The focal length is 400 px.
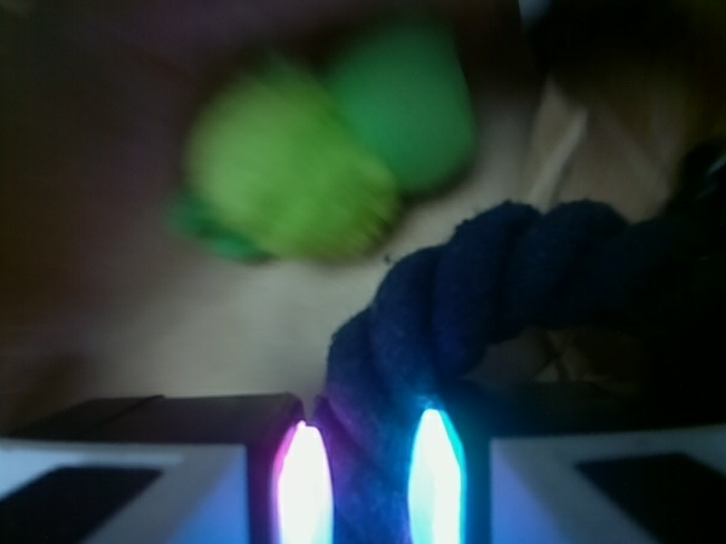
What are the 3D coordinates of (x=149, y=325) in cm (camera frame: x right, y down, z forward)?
(-6.5, 1.6, 11.8)

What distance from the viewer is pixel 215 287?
118mm

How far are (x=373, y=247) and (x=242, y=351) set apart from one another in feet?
0.160

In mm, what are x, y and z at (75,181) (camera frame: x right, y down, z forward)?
(-68, -21, 90)

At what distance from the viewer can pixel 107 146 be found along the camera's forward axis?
0.088m

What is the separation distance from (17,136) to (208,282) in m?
0.059

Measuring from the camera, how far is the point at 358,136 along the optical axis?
85 mm

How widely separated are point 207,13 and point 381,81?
36mm

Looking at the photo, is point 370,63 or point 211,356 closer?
point 370,63

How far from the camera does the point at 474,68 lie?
0.109 meters

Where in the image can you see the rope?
(505, 287)

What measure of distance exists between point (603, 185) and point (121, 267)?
136 mm

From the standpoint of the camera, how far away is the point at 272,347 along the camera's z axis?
0.377ft

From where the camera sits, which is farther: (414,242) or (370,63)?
(414,242)

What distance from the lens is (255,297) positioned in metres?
0.117

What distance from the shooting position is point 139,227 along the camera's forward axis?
0.105 meters

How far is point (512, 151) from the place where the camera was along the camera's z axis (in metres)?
0.114
